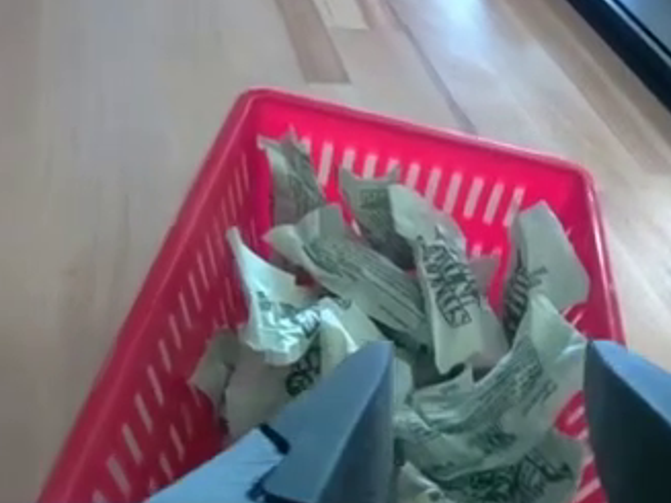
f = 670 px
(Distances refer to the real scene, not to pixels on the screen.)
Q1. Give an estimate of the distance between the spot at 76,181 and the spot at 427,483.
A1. 17.6 cm

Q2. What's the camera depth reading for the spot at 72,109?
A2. 28.1 cm

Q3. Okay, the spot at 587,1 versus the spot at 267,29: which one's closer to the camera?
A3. the spot at 267,29

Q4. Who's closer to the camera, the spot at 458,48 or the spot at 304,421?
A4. the spot at 304,421

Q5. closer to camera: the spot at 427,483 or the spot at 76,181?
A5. the spot at 427,483

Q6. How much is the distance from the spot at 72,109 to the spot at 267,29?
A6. 11.1 cm

